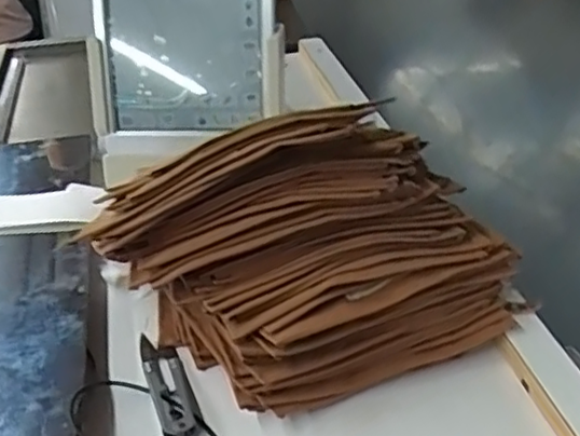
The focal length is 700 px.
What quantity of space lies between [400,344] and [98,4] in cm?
35.7

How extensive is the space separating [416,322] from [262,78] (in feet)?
0.845

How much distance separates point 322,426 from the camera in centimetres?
39.8

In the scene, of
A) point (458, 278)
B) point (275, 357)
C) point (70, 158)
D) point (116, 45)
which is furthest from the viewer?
point (70, 158)

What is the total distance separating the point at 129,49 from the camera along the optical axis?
58.5 cm

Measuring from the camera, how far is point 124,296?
507mm

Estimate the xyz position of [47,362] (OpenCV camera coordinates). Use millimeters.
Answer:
(-148, 88, 427)

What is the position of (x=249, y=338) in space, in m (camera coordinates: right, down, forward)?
(-0.022, 0.067, 0.386)

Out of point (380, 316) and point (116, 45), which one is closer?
point (380, 316)

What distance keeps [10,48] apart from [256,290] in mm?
674

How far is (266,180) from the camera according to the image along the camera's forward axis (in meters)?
0.413

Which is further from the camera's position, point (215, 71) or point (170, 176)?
point (215, 71)

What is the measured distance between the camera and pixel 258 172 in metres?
0.410

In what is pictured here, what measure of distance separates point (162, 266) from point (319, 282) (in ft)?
0.299

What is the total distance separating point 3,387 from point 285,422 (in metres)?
0.166

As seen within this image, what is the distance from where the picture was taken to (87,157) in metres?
0.666

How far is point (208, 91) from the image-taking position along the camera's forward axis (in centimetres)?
58.8

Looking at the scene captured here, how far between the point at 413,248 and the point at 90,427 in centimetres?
21.3

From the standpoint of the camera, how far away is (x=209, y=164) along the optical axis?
1.348 feet

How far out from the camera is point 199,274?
40.4cm

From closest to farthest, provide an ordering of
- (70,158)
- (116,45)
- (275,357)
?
(275,357) < (116,45) < (70,158)

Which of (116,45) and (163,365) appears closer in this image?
(163,365)

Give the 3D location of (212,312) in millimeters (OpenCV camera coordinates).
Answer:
(-44, 54, 399)
